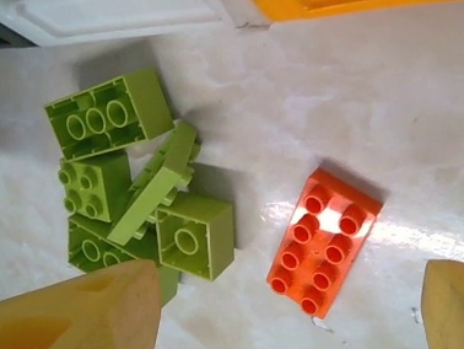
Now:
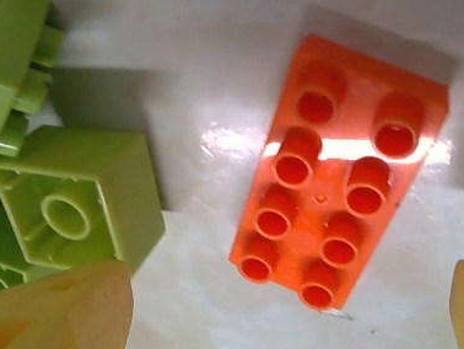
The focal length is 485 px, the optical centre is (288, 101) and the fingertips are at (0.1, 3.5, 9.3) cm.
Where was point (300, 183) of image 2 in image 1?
[304, 241]
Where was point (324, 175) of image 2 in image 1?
[318, 239]
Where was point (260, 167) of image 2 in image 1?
[287, 230]
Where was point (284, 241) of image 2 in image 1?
[294, 272]
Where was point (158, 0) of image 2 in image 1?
[250, 139]
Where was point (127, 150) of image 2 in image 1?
[223, 211]
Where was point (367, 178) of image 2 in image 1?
[335, 243]
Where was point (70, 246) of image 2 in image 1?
[184, 258]
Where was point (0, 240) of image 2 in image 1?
[145, 248]
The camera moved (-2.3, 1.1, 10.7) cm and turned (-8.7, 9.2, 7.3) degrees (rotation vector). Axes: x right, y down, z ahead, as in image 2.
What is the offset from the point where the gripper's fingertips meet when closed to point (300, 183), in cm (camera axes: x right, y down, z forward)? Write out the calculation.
In image 1: (304, 241)
Lens distortion: small
Without the rotation = (304, 241) rotated by (8.7, -9.2, -7.3) degrees = (239, 166)
Parallax in x = 239 - 300 = -61 px
Pixels from centre = 239 - 288 = -49 px
Depth = (focal length × move right - pixels from centre × move ahead) / parallax = (485 × (-2.3) - (-49) × 10.7) / (-61) = (-1115.5 - (-524.3)) / (-61) = -591.2 / (-61) = 9.7 cm
Right of the camera = (x - centre x) × depth / focal length = (300 - 288) × 9.7 / 485 = 0.2 cm
Down from the camera = (y - centre y) × depth / focal length = (183 - 101) × 9.7 / 485 = 1.6 cm
From the fingertips = (right, down, depth) - fingertips = (0.2, 1.6, 9.7) - (0.1, 3.5, 9.3) = (0.1, -1.9, 0.4) cm
Would the fingertips close on that exact spot? maybe
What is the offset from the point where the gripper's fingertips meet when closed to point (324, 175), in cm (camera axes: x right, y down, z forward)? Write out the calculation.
In image 1: (318, 239)
Lens distortion: small
Without the rotation = (318, 239) rotated by (8.7, -9.2, -7.3) degrees = (252, 162)
Parallax in x = 252 - 324 = -72 px
Pixels from centre = 252 - 288 = -36 px
Depth = (focal length × move right - pixels from centre × move ahead) / parallax = (485 × (-2.3) - (-36) × 10.7) / (-72) = (-1115.5 - (-385.2)) / (-72) = -730.3 / (-72) = 10.1 cm
Right of the camera = (x - centre x) × depth / focal length = (324 - 288) × 10.1 / 485 = 0.7 cm
Down from the camera = (y - centre y) × depth / focal length = (175 - 101) × 10.1 / 485 = 1.5 cm
From the fingertips = (right, down, depth) - fingertips = (0.7, 1.5, 10.1) - (0.1, 3.5, 9.3) = (0.6, -2.0, 0.8) cm
Would the fingertips close on that exact spot? no
